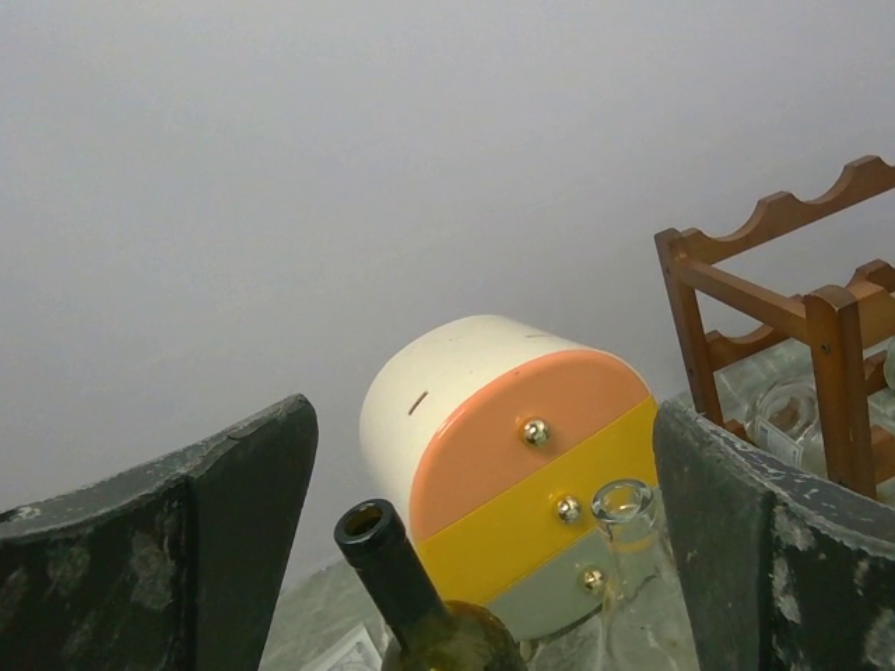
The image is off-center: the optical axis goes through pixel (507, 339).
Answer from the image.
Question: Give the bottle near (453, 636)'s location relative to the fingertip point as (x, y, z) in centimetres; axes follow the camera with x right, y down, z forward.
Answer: (-2.0, 12.9, 14.6)

